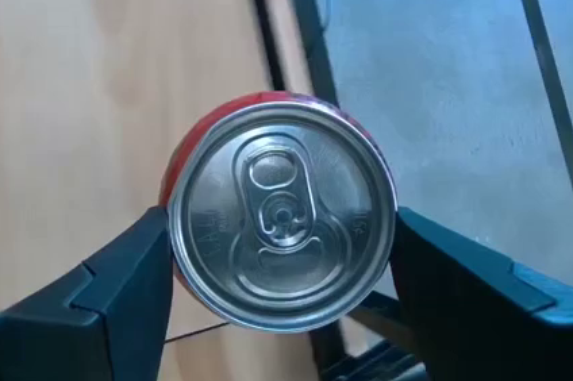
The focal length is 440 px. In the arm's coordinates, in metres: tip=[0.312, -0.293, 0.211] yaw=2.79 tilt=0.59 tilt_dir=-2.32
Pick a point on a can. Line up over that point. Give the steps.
Can: at (279, 199)
Where the gripper would land: (292, 225)
Error right in the picture ~ -0.005 m
Error up in the picture ~ 0.006 m
Picture right, in the arm's axes = (cos(yaw), sin(yaw)) = (cos(2.79), sin(2.79)) = (-0.939, 0.344)
Picture up, in the arm's axes = (-sin(yaw), cos(yaw)) = (-0.344, -0.939)
Move = error right * picture right + error up * picture up = -0.005 * (-0.939, 0.344) + 0.006 * (-0.344, -0.939) = (0.003, -0.007) m
Target = tip + move = (0.312, -0.293) + (0.003, -0.007) = (0.315, -0.300) m
Distance to move = sqrt(0.003**2 + (-0.007)**2) = 0.008 m
Lined up to begin with (within 0.02 m)? 0.008 < 0.02, so yes
